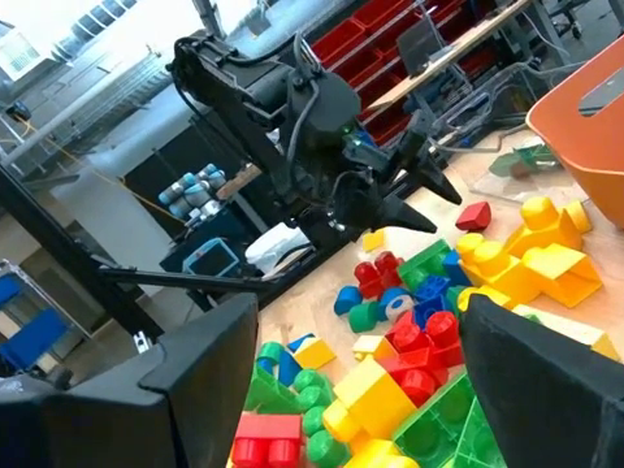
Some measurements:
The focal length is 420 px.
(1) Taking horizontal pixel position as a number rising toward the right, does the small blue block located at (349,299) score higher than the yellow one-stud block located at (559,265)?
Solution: No
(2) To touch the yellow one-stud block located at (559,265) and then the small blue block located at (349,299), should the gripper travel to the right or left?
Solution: Left
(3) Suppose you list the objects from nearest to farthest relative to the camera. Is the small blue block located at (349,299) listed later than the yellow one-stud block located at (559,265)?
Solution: Yes
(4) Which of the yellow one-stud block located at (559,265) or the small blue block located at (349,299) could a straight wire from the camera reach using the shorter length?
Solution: The yellow one-stud block
